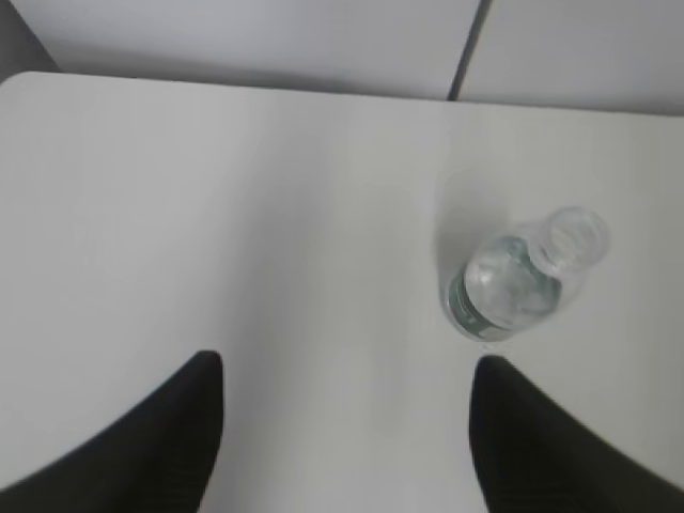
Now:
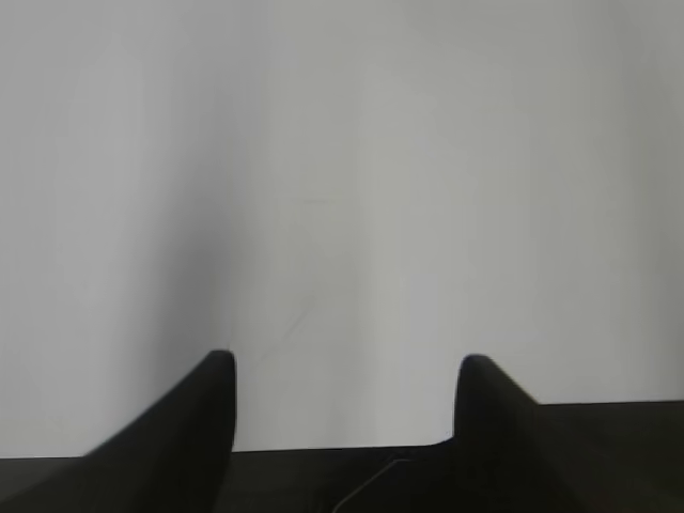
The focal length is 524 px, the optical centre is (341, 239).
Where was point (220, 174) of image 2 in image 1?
out of view
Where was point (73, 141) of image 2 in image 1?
out of view
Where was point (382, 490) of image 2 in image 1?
out of view
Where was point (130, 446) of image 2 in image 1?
on the gripper
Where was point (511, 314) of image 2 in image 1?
out of view
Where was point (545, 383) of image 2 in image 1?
out of view
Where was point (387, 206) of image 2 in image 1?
out of view
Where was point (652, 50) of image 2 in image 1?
out of view
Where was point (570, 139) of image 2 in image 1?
out of view
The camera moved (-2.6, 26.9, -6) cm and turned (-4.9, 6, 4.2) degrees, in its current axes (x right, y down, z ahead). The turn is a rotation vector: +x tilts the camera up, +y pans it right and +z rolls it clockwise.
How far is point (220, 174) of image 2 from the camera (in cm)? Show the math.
Same point in image 1: out of view, so can't triangulate
Depth by eye ≈ 39.7 cm
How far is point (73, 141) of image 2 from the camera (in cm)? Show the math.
Same point in image 1: out of view, so can't triangulate
Depth by eye ≈ 39.7 cm
